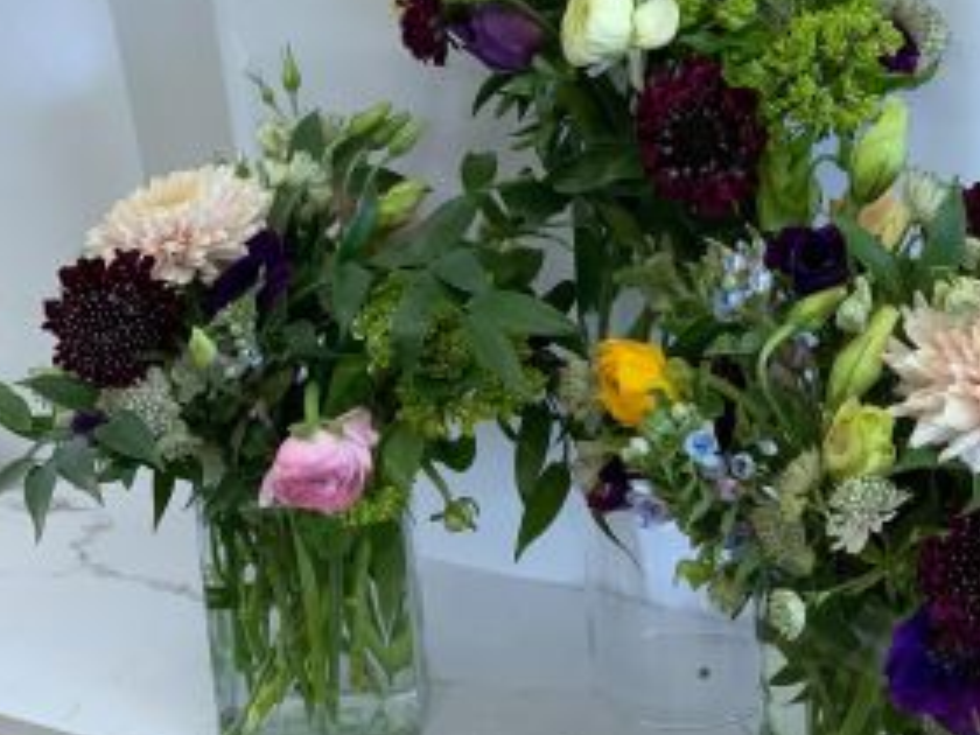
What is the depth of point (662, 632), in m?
1.19
